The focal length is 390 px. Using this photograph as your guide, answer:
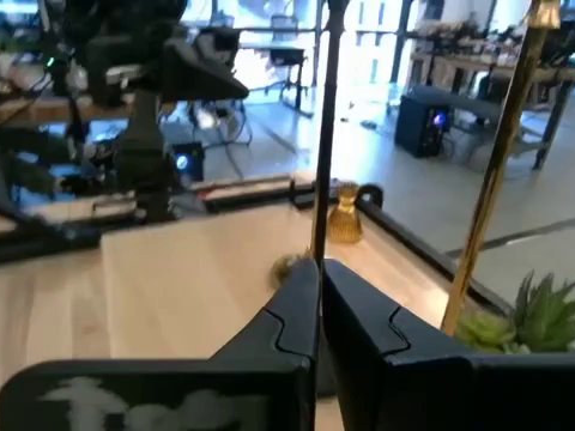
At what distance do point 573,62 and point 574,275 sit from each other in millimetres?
1959

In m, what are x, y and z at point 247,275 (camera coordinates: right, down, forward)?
(-0.033, 0.050, 0.321)

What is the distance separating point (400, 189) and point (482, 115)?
95.3cm

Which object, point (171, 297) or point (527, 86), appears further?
point (171, 297)

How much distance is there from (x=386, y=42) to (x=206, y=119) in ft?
8.63

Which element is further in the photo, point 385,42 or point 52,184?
point 385,42

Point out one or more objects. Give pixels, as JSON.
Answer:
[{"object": "black stem", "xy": [326, 120]}]

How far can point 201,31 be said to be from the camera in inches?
15.11

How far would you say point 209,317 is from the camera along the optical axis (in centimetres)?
27.6

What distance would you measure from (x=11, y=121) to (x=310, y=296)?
1616 mm

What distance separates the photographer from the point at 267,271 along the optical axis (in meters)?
0.33

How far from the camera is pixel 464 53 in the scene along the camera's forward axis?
345.7 centimetres

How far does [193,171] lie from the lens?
230.1 cm

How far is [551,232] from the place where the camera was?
7.905 feet

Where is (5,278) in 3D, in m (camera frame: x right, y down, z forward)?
(-0.386, 0.086, 0.531)

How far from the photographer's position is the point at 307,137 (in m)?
3.90

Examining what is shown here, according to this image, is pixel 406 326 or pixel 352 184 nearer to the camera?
pixel 406 326

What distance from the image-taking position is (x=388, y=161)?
136.89 inches
